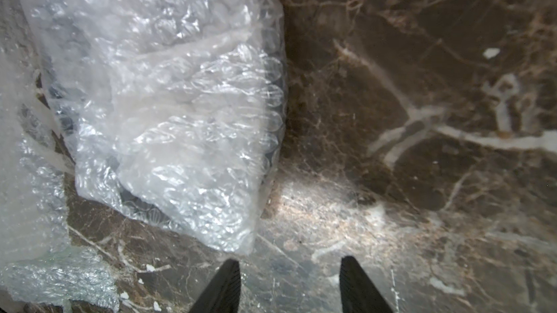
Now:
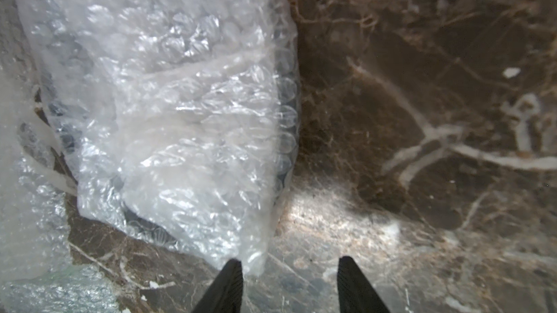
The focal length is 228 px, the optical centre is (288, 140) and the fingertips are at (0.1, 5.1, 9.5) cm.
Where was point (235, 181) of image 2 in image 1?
[225, 160]
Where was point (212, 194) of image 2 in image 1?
[202, 172]
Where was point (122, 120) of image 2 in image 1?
[117, 100]
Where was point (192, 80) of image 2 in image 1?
[183, 60]
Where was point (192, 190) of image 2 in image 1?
[183, 166]
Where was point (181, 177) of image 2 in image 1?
[173, 155]
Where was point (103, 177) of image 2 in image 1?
[100, 158]
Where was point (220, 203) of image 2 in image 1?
[209, 181]
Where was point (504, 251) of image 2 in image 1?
[485, 232]
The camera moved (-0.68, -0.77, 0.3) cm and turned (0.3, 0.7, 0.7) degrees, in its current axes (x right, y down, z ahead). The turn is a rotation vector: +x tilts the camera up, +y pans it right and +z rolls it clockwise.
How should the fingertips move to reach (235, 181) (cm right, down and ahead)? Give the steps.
Match in image 1: (225, 160)
Lens distortion: small
With the camera's turn undone = (225, 160) rotated by (-0.3, -0.7, -0.7) degrees = (222, 162)
Shift in y = 162 - 181 = -19 px
Pixels from centre = 162 - 140 = 22 px
Depth = (focal length * move down - pixels from centre * move ahead) / shift = (228 * (-0.77) - 22 * 0.3) / (-19) = (-175.56 - 6.6) / (-19) = -182.16 / (-19) = 9.6 cm
Right of the camera = (x - centre x) * depth / focal length = (235 - 288) * 9.6 / 228 = -2.2 cm
Down from the camera = (y - centre y) * depth / focal length = (181 - 140) * 9.6 / 228 = 1.7 cm
From the fingertips = (right, down, depth) - fingertips = (-2.2, 1.7, 9.6) - (0.1, 5.1, 9.5) = (-2.3, -3.4, 0.1) cm
Between the fingers? no
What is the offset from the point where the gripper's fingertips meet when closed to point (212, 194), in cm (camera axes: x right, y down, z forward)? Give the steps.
Match in image 1: (202, 172)
Lens distortion: small, but non-square pixels can throw off triangulation
Estimated depth ~ 10.0 cm
Right of the camera ~ -3.4 cm
Down from the camera ~ 2.2 cm
From the fingertips = (right, down, depth) - fingertips = (-3.4, 2.2, 10.0) - (0.1, 5.1, 9.5) = (-3.5, -2.9, 0.5) cm
Between the fingers? no
